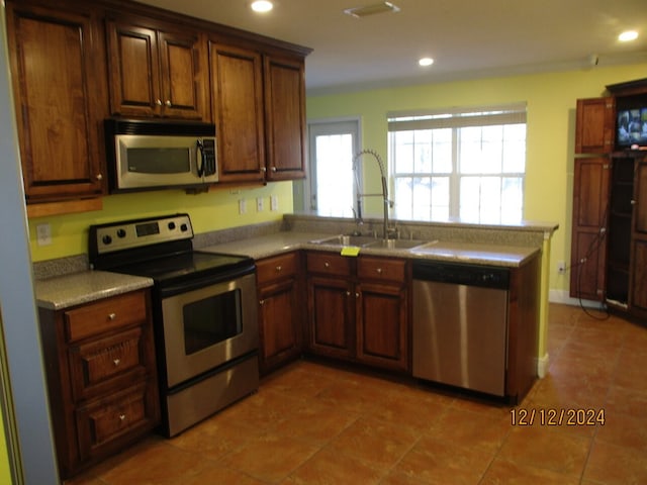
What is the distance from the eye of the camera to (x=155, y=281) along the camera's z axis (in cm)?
275

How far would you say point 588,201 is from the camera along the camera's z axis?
4914 millimetres

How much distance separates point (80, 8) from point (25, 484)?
2.39 m

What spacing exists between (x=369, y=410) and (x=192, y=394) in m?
1.01

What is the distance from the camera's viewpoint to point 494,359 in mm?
3129

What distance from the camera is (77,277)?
9.33 ft

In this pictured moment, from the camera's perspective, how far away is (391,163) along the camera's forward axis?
6199 millimetres

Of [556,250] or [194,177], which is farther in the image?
[556,250]

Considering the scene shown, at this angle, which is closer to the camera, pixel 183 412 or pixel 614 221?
pixel 183 412

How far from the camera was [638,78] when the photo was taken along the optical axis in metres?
4.70

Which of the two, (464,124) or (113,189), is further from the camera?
(464,124)

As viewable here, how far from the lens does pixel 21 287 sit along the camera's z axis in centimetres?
94

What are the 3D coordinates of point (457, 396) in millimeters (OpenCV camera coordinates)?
(816, 939, 3336)

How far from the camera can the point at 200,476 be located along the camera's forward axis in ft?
8.42

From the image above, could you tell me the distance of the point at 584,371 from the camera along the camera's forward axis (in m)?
3.64

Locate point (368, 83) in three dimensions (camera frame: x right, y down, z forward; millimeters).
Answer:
(498, -1763, 6066)

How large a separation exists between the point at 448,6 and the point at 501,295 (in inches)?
65.0

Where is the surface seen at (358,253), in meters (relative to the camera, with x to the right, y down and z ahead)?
(0.23, 0.07, 3.54)

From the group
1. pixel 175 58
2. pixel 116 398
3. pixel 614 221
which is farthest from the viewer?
pixel 614 221

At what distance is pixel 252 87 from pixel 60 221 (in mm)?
1541

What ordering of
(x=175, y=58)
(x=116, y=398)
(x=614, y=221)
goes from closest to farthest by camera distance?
(x=116, y=398) < (x=175, y=58) < (x=614, y=221)

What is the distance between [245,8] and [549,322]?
3511 mm

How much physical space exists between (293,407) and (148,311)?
106 centimetres
